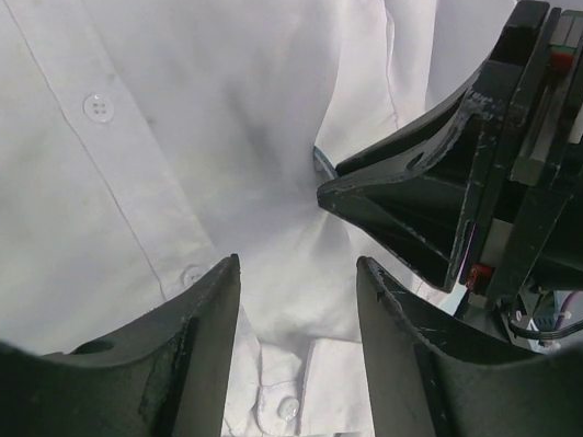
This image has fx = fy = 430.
I'm trying to figure out if the brooch @ (320,165) or the point at (420,305) is closer to the camera. Which?
A. the brooch @ (320,165)
B. the point at (420,305)
Answer: B
Which would the camera see as farther away: the point at (220,358) or the point at (332,325)?
A. the point at (220,358)
B. the point at (332,325)
Answer: B
Which has the larger distance to the camera, the point at (557,183) or the point at (411,10)?
A. the point at (411,10)
B. the point at (557,183)
Answer: A
Between the point at (553,164) and the point at (2,137), which is further from where the shot was taken?
A. the point at (2,137)
B. the point at (553,164)
Answer: A
The point at (557,183) to the brooch @ (320,165), how far?
A. 50.7 in
B. 23.8 in
C. 5.3 in
D. 11.2 in
Answer: C
Give an estimate of the distance between the point at (411,10) and the point at (220,358).
A. 11.2 in
B. 53.3 in
C. 24.5 in
D. 5.2 in
Answer: A
